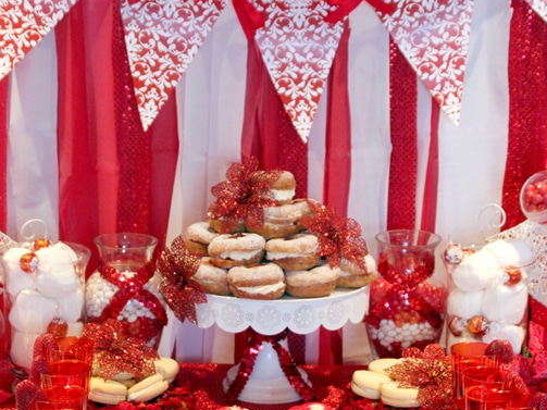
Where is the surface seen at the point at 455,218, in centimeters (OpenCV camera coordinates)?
(41, 3, 228)

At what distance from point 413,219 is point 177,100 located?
23.4 inches

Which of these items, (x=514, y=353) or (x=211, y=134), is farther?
(x=211, y=134)

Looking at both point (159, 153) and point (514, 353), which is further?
point (159, 153)

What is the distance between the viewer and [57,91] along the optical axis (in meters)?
2.22

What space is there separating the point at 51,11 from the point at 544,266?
1.17 meters

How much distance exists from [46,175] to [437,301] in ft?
2.95

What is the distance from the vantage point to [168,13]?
7.09 feet

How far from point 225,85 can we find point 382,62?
1.15 ft

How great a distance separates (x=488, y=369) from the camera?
5.64 feet

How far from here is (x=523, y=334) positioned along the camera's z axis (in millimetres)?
2052

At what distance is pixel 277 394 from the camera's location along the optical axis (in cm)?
203

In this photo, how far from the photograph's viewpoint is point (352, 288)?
1987 mm

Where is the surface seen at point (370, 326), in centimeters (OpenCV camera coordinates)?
(20, 25, 210)

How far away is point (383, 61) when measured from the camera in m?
2.22

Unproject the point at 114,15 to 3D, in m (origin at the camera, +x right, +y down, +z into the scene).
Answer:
(-0.35, -0.41, 2.18)

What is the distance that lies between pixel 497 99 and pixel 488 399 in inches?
33.0

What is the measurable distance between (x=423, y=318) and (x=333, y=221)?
0.95 feet

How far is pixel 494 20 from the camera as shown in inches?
86.8

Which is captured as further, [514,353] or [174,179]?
[174,179]

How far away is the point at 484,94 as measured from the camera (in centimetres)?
223
